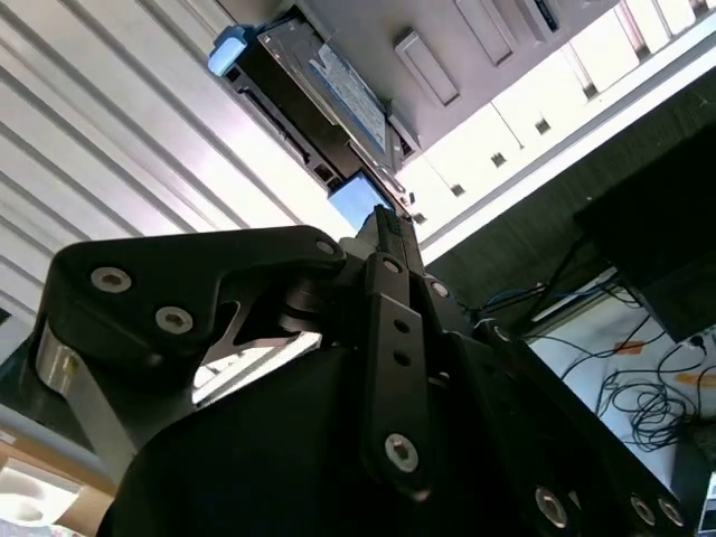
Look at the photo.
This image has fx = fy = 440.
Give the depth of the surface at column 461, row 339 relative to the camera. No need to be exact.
~0.10 metres
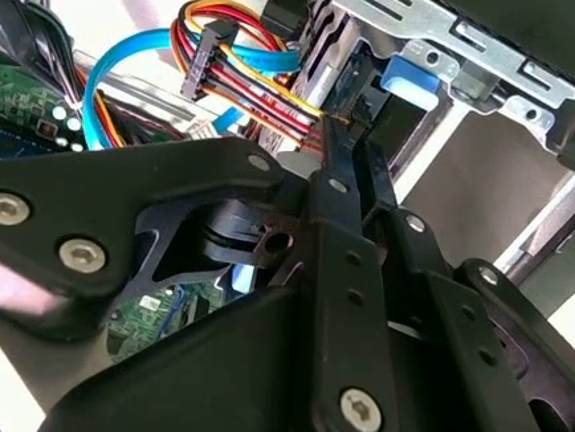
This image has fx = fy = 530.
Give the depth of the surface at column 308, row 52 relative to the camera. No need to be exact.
~0.21 metres
